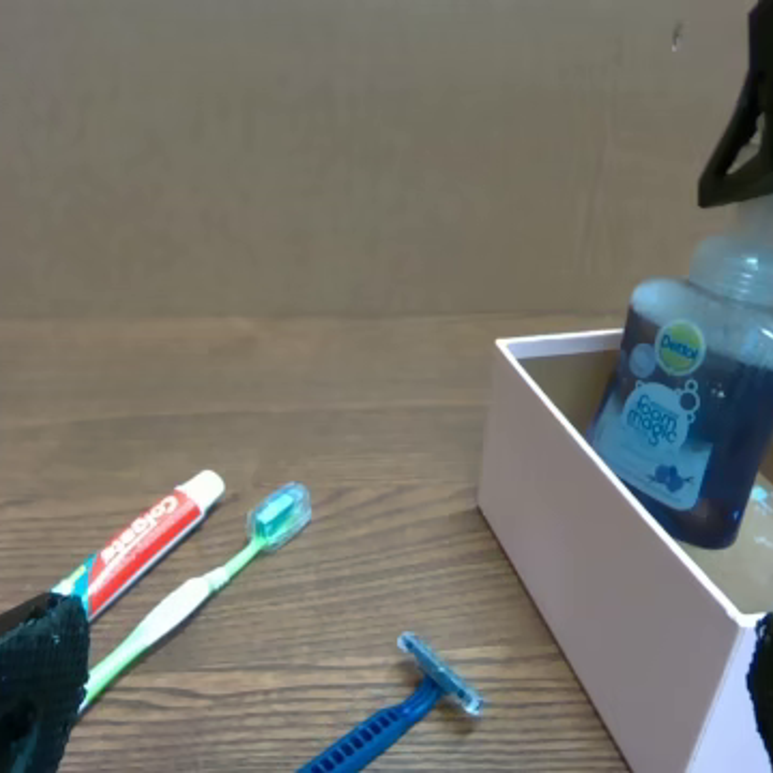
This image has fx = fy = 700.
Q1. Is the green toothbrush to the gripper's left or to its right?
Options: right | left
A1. left

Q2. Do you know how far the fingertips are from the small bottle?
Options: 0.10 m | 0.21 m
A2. 0.21 m

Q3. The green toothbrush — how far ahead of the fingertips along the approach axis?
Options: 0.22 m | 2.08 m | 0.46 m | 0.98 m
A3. 0.22 m

